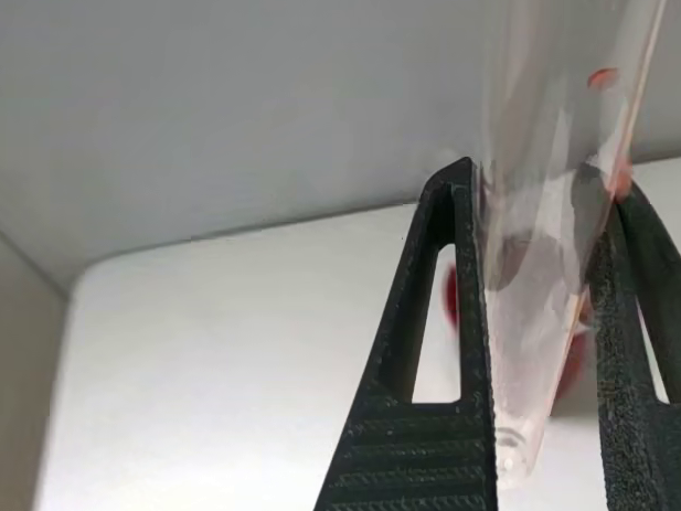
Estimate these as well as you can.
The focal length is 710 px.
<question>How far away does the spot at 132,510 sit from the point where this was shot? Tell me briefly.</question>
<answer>The spot at 132,510 has a depth from the camera of 459 mm.</answer>
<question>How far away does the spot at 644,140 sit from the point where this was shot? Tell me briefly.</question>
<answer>The spot at 644,140 has a depth from the camera of 496 mm.</answer>
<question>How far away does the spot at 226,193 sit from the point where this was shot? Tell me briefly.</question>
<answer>The spot at 226,193 has a depth from the camera of 519 mm.</answer>
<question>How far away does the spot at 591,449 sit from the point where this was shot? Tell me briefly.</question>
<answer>The spot at 591,449 has a depth from the camera of 406 mm.</answer>
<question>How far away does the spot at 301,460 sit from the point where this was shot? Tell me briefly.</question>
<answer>The spot at 301,460 has a depth from the camera of 447 mm.</answer>
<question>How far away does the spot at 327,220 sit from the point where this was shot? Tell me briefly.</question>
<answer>The spot at 327,220 has a depth from the camera of 542 mm.</answer>
